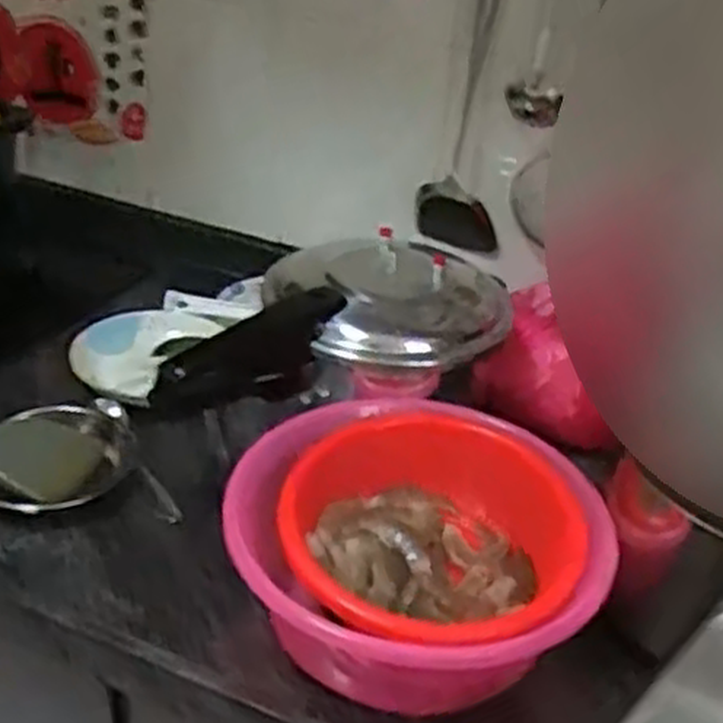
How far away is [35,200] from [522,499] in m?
0.805

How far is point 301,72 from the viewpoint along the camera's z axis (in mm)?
1236

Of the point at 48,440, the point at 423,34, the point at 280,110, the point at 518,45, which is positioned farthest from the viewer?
the point at 280,110

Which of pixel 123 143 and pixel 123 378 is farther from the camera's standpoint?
pixel 123 143

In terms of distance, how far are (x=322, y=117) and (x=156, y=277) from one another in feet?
1.042

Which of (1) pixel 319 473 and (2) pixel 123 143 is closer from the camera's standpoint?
(1) pixel 319 473

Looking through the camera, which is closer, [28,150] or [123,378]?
[123,378]

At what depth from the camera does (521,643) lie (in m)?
0.638

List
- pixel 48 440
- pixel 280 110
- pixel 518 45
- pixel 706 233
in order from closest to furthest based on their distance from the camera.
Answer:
pixel 706 233, pixel 48 440, pixel 518 45, pixel 280 110

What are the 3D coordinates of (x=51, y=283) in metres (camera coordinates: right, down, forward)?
(-0.427, -0.108, 1.324)

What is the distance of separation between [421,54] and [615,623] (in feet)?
2.429

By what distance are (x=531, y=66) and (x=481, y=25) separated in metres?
0.070

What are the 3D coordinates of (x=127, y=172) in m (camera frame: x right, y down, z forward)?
(-0.336, -0.271, 1.369)

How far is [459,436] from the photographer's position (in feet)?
2.662

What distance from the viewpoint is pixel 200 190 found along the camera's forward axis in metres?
1.372

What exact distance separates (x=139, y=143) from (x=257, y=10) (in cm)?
26.9

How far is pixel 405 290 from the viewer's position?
90.6 cm

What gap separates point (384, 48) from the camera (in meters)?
1.185

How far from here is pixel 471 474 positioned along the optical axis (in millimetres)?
824

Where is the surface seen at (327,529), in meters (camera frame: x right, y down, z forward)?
(-0.028, 0.137, 0.788)

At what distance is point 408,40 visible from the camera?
45.54 inches

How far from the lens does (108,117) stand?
4.272 feet

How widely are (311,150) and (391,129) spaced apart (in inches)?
4.64
